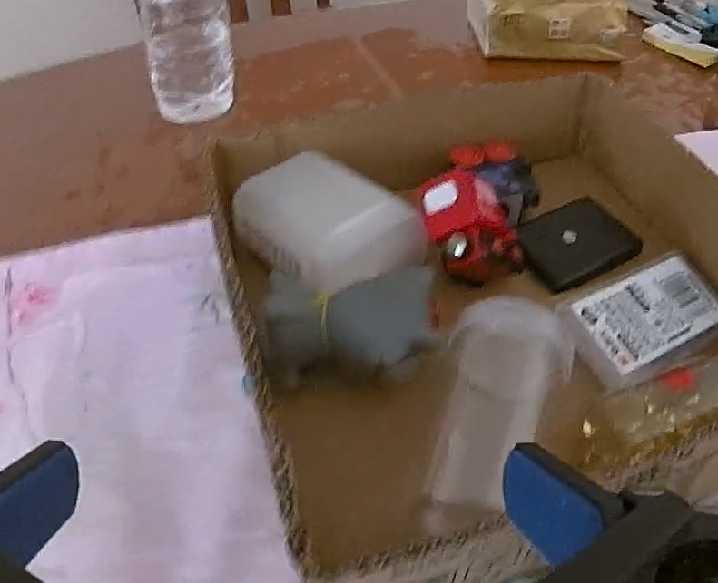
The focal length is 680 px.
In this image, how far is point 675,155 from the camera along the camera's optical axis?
34.0 centimetres

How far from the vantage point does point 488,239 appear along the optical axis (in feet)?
1.034

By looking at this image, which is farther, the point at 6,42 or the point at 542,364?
the point at 6,42

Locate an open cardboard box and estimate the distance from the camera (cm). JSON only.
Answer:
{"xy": [390, 129], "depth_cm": 37.8}

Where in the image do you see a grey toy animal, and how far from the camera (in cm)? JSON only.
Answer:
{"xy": [354, 328], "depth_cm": 26.9}

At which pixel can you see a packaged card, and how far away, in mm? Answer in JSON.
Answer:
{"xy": [649, 315], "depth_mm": 310}

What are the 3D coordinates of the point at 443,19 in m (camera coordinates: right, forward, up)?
(0.086, 0.615, 0.262)

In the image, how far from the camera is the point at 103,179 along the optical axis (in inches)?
17.55

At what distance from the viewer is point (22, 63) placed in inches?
44.84

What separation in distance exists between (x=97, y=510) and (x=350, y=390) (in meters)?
0.125

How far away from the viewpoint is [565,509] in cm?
10.9

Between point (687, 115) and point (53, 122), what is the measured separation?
1.717ft

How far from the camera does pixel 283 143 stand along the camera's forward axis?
1.180 feet

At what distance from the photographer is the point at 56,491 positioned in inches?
4.64

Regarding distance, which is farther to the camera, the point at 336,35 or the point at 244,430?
the point at 336,35

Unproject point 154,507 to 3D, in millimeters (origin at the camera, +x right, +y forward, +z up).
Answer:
(-86, 271, -93)

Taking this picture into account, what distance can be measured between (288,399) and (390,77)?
1.084 ft

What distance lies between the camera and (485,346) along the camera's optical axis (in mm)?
256

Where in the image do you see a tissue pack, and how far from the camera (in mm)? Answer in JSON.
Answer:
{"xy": [545, 20], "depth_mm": 526}

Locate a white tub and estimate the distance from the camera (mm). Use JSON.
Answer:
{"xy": [327, 219], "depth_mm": 321}

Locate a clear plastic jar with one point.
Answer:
[490, 396]

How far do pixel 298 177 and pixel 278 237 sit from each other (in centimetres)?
4.4

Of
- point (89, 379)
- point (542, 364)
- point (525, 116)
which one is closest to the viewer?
point (542, 364)
